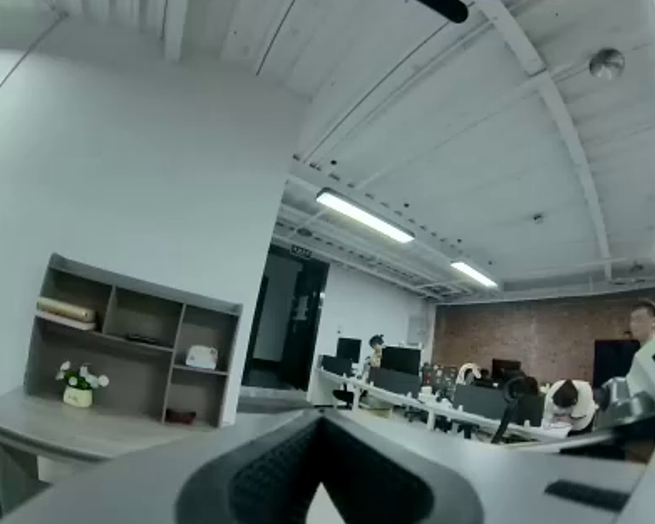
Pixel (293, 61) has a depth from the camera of 146 centimeters.
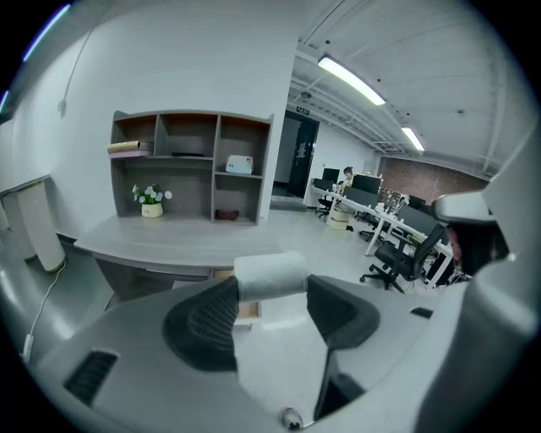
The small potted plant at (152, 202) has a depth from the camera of 55 centimeters.
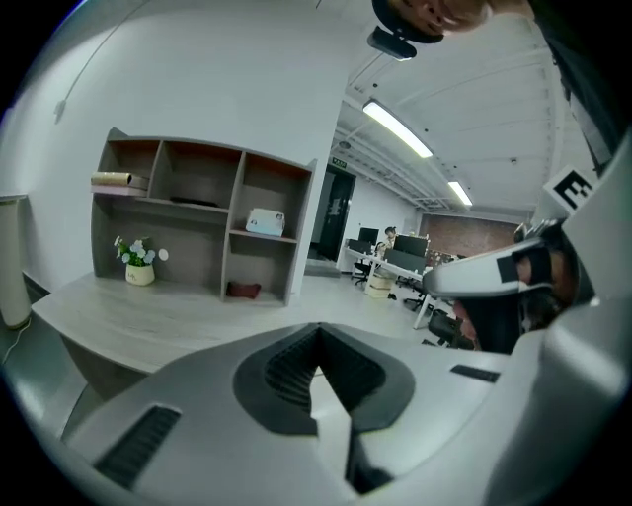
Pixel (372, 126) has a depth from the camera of 180 centimeters.
